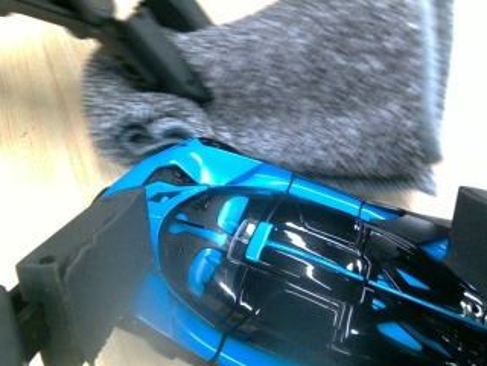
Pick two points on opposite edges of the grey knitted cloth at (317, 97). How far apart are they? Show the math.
Physical size ≈ 13.3 cm
Edge pixels: (84, 97), (443, 97)
Size in the image = 443 − 84 = 359 px
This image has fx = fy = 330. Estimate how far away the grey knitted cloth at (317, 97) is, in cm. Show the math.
Depth = focal length × physical size / size in the image = 330 × 13.3 / 359 = 12.2 cm
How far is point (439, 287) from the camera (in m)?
0.081
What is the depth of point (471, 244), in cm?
7.5
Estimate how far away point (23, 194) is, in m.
0.134
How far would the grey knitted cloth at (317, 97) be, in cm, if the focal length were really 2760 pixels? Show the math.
Depth = focal length × physical size / size in the image = 2760 × 13.3 / 359 = 102.3 cm
